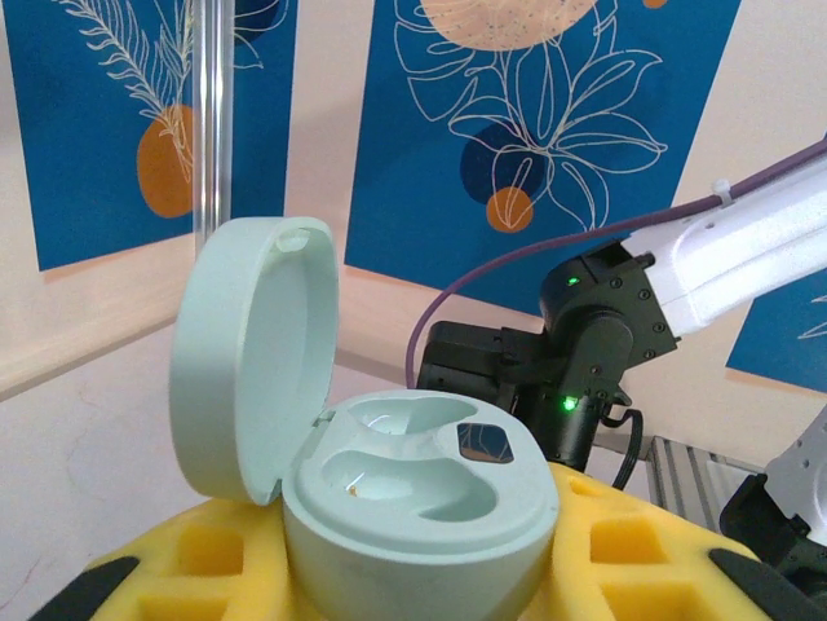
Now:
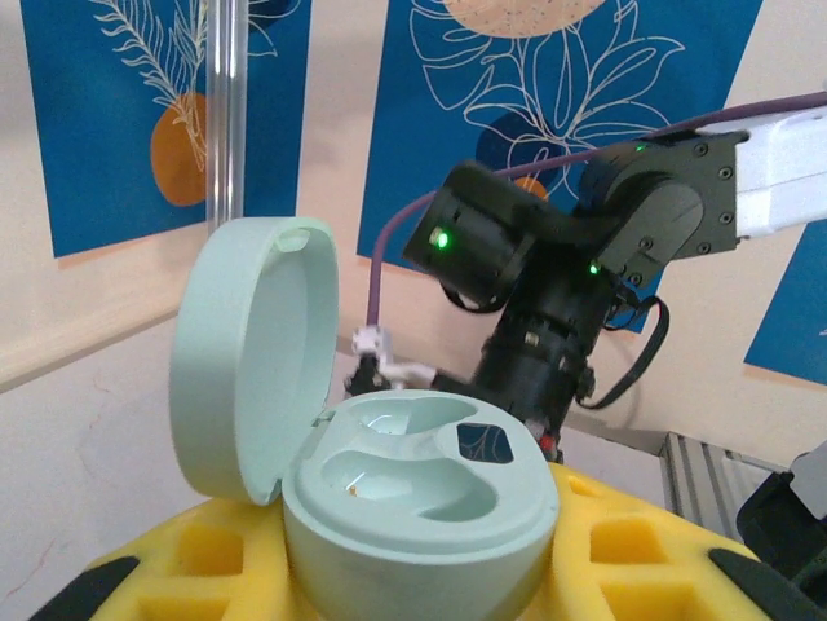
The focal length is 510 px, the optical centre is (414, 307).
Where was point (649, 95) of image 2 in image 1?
[629, 106]
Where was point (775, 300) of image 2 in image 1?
[755, 305]
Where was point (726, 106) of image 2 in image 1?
[703, 117]
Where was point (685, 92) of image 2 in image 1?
[663, 103]
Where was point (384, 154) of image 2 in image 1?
[370, 165]
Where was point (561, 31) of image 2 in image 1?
[542, 44]
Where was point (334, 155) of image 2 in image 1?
[320, 166]
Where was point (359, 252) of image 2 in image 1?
[347, 262]
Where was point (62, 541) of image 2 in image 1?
[48, 558]
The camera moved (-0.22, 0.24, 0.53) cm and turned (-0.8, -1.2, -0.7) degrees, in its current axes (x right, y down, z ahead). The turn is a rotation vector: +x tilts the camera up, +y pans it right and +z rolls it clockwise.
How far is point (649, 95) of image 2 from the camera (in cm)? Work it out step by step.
Match in image 1: (629, 106)
Lens distortion: small
Without the rotation = (629, 106) rotated by (0.8, 1.2, 0.7) degrees = (645, 99)
Shift in x = 645 - 649 = -4 px, too small to triangulate
Depth by eye ~ 58.3 cm
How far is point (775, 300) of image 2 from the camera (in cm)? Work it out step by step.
Match in image 1: (755, 305)
Lens distortion: small
Without the rotation = (755, 305) rotated by (0.8, 1.2, 0.7) degrees = (771, 302)
Shift in x = 771 - 775 = -4 px, too small to triangulate
Depth by eye ~ 59.8 cm
